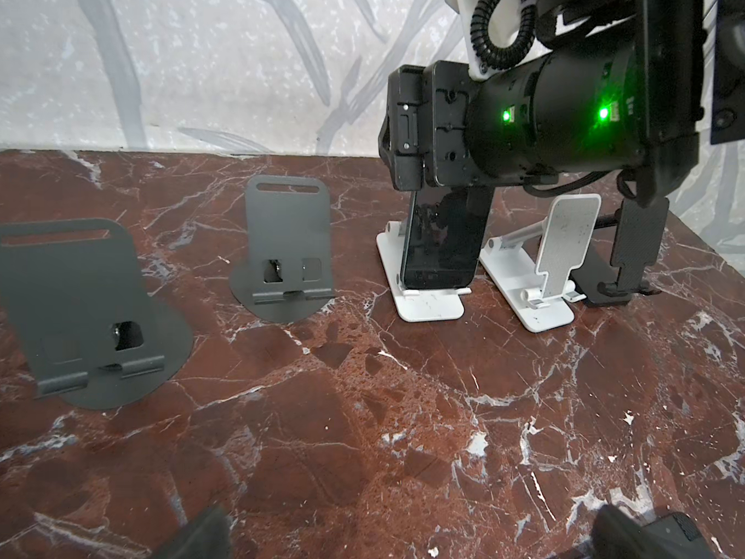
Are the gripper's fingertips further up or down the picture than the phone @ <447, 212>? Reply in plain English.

In the picture, the gripper's fingertips appear further down.

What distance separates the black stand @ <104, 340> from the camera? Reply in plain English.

Maybe 20.5 centimeters.

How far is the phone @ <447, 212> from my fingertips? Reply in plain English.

The fingertips are 23.6 centimeters from the phone @ <447, 212>.

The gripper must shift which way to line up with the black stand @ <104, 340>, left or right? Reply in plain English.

Confirmed: left.

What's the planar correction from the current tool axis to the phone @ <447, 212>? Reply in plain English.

Aligning the claw with the phone @ <447, 212> in the end effector's frame takes 2.9 centimeters right and 2.5 centimeters up.

